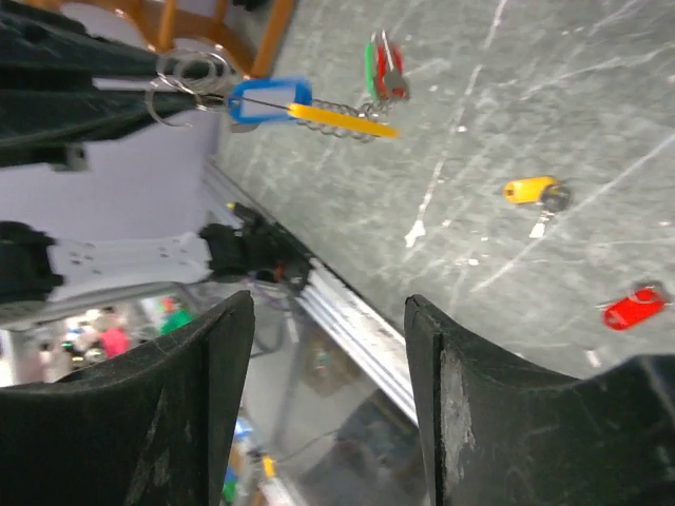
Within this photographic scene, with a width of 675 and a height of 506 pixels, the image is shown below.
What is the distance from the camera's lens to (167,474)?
0.07 m

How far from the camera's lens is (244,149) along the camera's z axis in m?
0.76

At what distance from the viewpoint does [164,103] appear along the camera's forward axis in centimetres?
19.1

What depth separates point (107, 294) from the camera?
82.8 cm

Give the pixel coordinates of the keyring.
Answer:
(185,76)

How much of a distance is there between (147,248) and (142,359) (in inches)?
19.83

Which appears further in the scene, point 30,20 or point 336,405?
point 336,405

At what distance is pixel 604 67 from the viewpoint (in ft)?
1.11

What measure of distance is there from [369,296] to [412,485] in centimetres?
26.8

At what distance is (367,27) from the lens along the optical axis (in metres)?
0.51

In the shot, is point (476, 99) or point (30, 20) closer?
point (30, 20)

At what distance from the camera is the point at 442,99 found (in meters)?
0.45

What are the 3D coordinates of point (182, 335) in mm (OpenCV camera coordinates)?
(-40, 21, 102)

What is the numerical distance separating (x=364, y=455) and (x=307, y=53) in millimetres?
610

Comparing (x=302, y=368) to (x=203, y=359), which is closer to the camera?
(x=203, y=359)

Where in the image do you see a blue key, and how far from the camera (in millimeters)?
(269,100), 196 millimeters

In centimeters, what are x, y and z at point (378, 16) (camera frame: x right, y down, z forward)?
(4.0, -28.3, 49.8)

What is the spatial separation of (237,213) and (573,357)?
58.0 cm

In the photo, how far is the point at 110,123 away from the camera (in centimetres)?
18.8

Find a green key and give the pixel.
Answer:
(370, 67)
